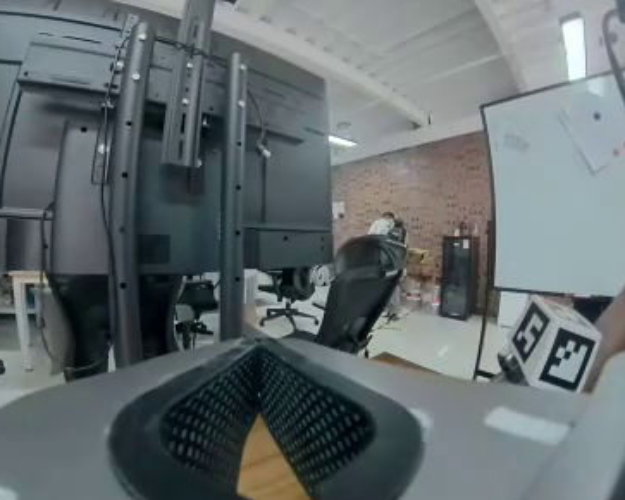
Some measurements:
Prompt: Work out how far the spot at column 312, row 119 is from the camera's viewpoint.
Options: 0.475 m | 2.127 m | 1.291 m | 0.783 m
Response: 0.783 m

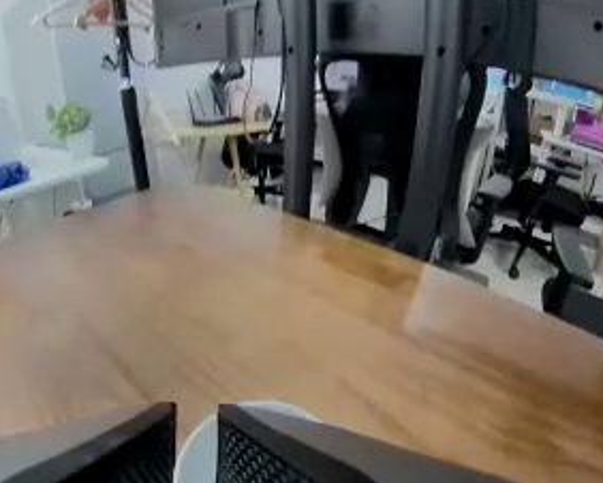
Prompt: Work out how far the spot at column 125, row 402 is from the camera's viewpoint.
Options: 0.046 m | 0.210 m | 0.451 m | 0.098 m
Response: 0.210 m

